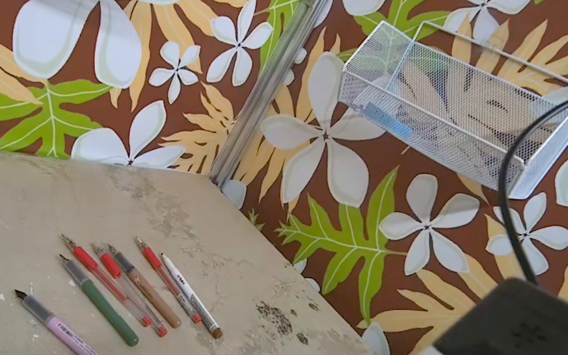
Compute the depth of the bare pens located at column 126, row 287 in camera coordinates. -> 44.3 cm
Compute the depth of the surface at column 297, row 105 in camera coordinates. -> 86.4 cm
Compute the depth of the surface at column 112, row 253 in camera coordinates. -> 48.2 cm
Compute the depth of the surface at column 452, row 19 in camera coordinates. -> 72.4 cm
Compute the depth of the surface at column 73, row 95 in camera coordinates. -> 60.1 cm
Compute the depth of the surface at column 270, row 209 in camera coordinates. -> 87.8 cm
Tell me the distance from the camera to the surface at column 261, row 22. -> 80.0 cm
